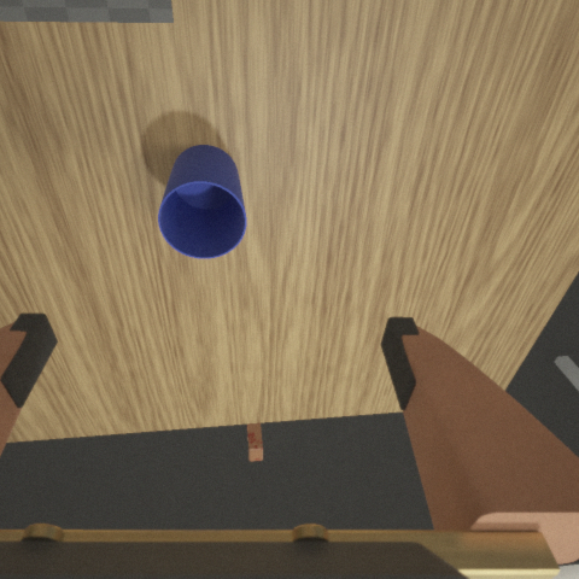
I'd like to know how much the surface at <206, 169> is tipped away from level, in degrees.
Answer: 88 deg
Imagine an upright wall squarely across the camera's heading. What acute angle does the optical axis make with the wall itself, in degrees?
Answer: 40 deg
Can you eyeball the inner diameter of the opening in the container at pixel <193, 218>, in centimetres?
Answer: 5 centimetres
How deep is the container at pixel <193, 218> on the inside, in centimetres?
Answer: 6 centimetres
